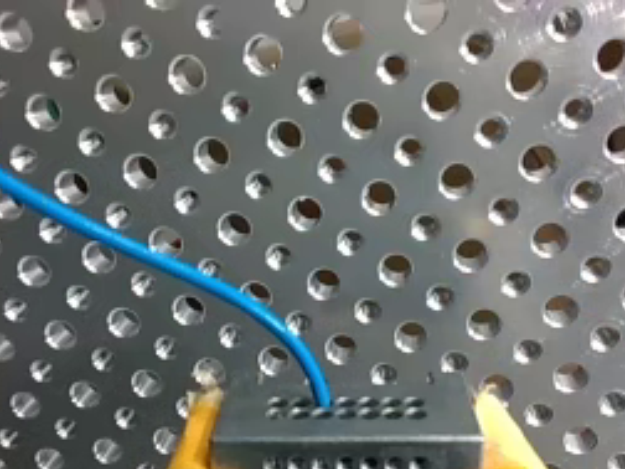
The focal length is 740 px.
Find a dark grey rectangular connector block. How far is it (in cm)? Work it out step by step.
Position in the image: (378, 447)
Edge pixels: (213, 452), (480, 434)
Size in the image = sqrt((480 - 213)**2 + (452 - 434)**2) = 268 px
Actual size ~ 4.0 cm
Depth = focal length * actual size / size in the image = 740 * 4.0 / 268 = 11.0 cm
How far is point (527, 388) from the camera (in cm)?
20.8
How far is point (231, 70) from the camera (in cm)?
18.5
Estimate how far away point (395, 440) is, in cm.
10.8
